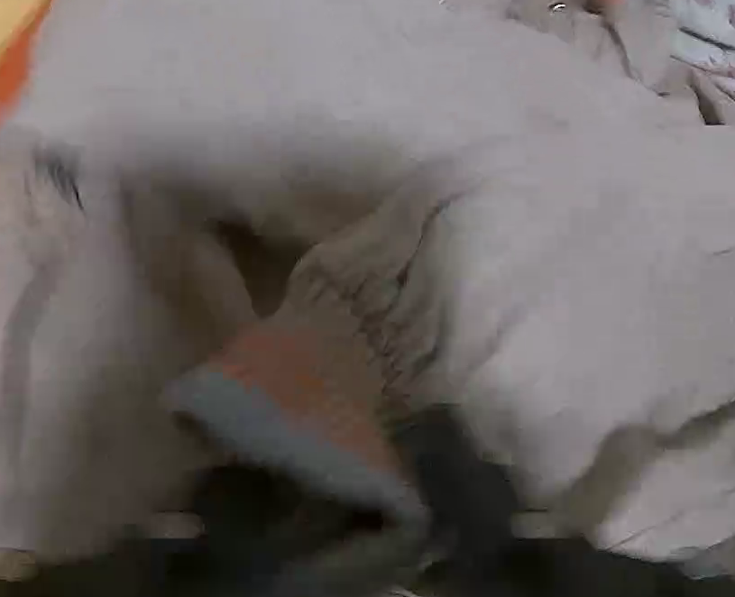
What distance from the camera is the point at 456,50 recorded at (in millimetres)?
227

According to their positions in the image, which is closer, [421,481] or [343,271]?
[421,481]

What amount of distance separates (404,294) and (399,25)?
0.455 ft

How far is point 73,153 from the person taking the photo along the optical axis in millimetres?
129

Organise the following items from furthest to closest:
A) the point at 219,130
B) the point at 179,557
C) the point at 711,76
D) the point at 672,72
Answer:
the point at 711,76 → the point at 672,72 → the point at 219,130 → the point at 179,557

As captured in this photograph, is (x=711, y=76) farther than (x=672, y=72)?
Yes

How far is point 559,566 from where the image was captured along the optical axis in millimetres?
70

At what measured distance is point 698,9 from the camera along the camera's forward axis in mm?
319

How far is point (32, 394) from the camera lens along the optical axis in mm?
107

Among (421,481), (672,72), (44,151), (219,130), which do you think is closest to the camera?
(421,481)

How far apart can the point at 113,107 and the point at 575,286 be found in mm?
142

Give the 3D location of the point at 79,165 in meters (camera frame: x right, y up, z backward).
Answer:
(-0.075, 0.034, -0.129)

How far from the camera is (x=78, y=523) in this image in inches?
3.93

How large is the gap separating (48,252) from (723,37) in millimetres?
457

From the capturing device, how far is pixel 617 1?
0.28m

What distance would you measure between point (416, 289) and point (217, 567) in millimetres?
88

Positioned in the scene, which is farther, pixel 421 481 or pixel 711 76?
pixel 711 76

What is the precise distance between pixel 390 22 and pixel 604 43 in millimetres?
140

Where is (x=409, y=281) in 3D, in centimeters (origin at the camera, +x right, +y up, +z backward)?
(1.1, 0.4, -14.4)

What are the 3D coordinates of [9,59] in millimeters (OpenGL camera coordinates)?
(-140, 93, -170)

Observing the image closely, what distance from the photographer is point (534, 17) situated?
0.913ft

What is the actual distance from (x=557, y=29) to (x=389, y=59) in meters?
0.14

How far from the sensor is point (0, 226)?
0.395 feet
